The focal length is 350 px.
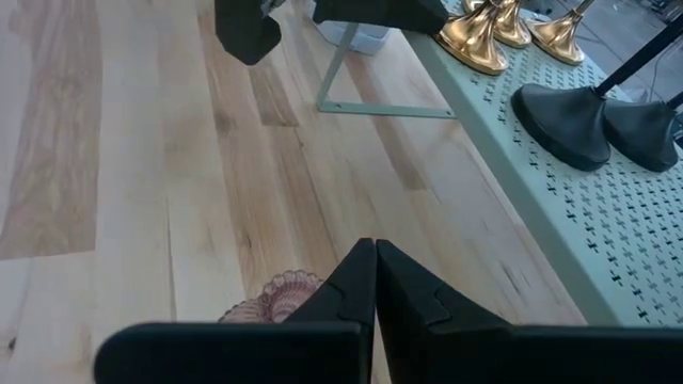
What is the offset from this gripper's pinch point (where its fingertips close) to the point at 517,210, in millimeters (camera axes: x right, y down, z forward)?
(74, -11, 59)

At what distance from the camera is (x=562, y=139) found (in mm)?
189

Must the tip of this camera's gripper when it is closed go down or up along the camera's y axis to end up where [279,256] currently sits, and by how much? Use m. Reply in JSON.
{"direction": "down", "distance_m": 0.027}

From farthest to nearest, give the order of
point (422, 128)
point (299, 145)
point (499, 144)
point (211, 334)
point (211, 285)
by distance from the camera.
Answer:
point (422, 128) > point (299, 145) > point (211, 285) > point (499, 144) > point (211, 334)

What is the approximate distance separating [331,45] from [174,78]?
0.720 feet

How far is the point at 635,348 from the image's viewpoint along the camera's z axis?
0.035 metres

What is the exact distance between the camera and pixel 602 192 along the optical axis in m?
0.192

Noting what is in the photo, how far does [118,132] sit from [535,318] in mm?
397

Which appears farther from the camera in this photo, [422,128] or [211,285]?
[422,128]

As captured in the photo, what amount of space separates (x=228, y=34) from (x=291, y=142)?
154 mm

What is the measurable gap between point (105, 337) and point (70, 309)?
1.00 inches

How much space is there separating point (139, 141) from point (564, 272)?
29.5 cm

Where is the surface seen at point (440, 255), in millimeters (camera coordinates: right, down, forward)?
(90, 56, 324)

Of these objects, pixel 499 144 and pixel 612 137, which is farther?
pixel 612 137

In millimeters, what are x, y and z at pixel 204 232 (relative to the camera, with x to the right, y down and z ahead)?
(-101, 26, 251)

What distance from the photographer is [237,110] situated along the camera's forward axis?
0.331 metres

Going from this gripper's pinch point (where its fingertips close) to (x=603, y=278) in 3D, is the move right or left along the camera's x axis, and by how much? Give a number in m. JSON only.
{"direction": "right", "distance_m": 0.099}

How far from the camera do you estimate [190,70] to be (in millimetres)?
338

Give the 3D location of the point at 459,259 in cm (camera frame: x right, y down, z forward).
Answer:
(11.1, 6.1, 33.0)

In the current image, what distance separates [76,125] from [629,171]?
1.283 feet

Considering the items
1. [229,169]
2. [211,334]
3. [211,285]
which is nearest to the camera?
[211,334]

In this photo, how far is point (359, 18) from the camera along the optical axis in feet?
0.686

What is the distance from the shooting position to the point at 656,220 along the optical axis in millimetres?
197

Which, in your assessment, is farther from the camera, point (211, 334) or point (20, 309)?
point (20, 309)

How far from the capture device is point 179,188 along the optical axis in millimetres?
263

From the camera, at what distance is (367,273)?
78mm

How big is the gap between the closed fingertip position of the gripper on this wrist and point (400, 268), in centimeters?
2.8
